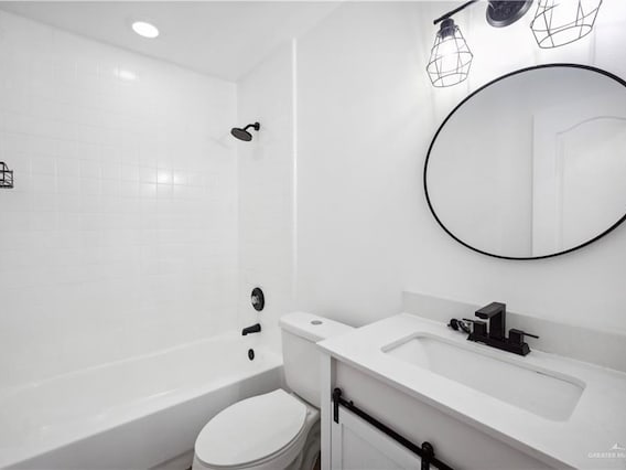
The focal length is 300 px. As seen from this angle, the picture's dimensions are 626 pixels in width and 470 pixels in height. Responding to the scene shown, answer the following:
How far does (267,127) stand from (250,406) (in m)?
1.70

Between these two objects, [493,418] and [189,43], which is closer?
[493,418]

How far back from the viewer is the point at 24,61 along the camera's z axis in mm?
1585

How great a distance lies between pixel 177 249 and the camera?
214cm

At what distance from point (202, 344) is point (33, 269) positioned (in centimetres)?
114

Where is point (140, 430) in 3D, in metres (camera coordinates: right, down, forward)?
(-0.79, 0.89, 1.32)

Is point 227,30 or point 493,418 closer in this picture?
point 493,418

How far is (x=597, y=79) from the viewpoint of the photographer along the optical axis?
0.87 meters

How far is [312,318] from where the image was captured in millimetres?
1561

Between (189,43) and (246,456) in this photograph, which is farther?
(189,43)

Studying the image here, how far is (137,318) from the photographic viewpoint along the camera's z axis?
1.98 meters

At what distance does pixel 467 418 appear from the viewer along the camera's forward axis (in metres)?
0.64

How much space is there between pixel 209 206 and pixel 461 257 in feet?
5.86

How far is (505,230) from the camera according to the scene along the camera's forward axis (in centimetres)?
105

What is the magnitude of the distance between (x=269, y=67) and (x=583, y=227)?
1.94 m

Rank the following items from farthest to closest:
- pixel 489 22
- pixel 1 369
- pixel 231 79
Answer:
pixel 231 79
pixel 1 369
pixel 489 22

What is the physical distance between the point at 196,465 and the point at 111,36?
7.66ft

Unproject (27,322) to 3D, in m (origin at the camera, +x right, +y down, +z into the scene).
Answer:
(-1.63, 0.50, 1.62)

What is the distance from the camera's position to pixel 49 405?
1.60m

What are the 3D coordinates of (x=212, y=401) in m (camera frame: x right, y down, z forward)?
(-0.53, 0.86, 1.52)

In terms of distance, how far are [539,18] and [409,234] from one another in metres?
0.80

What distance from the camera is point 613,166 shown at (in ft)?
2.79

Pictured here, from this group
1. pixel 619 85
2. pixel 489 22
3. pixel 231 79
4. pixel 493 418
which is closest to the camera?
pixel 493 418
